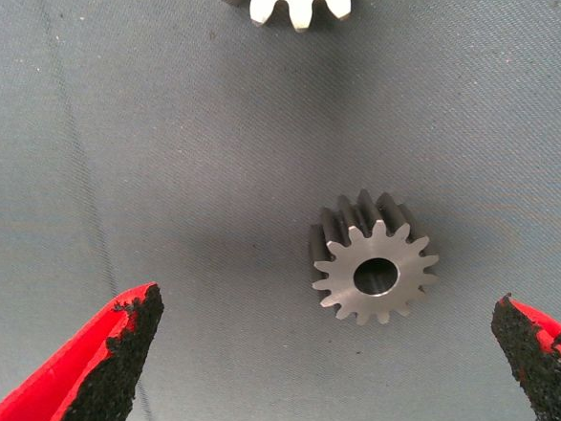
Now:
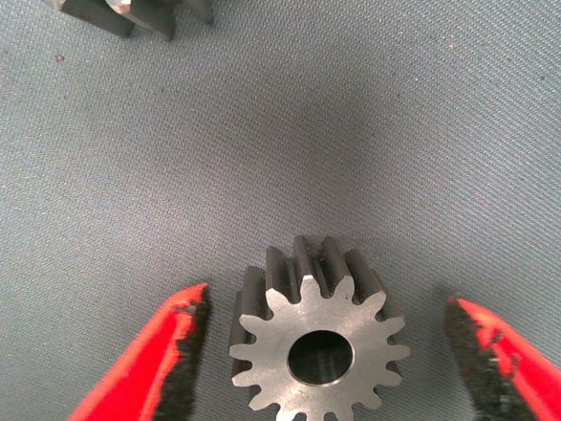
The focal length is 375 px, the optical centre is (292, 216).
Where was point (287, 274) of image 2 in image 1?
[357, 216]
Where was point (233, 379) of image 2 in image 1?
[313, 284]
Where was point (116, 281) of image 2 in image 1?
[223, 207]
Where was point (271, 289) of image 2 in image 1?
[353, 226]
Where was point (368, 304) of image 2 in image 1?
[415, 244]
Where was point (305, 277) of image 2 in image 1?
[377, 221]
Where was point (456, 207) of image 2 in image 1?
[483, 182]
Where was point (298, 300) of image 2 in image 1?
[369, 236]
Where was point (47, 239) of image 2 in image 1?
[178, 170]
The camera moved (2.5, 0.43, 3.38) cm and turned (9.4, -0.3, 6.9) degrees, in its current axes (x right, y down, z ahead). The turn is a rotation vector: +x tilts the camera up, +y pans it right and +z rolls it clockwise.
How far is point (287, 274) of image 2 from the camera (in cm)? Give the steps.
Same point in image 1: (357, 216)
Lens distortion: small
Without the rotation = (357, 216) rotated by (-9.4, 0.3, -6.9) degrees = (363, 270)
Shift in x = 363 - 287 = 76 px
Pixels from centre = 363 - 292 = 71 px
Depth = (focal length × move right - pixels from centre × move ahead) / shift = (375 × 2.5 - 71 × 3.38) / 76 = (937.5 - 239.98) / 76 = 697.52 / 76 = 9.2 cm
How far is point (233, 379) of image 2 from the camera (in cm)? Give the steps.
Same point in image 1: (313, 284)
Lens distortion: small
Without the rotation = (313, 284) rotated by (-9.4, 0.3, -6.9) degrees = (328, 347)
Shift in x = 328 - 233 = 95 px
Pixels from centre = 328 - 292 = 36 px
Depth = (focal length × move right - pixels from centre × move ahead) / shift = (375 × 2.5 - 36 × 3.38) / 95 = (937.5 - 121.68) / 95 = 815.82 / 95 = 8.6 cm
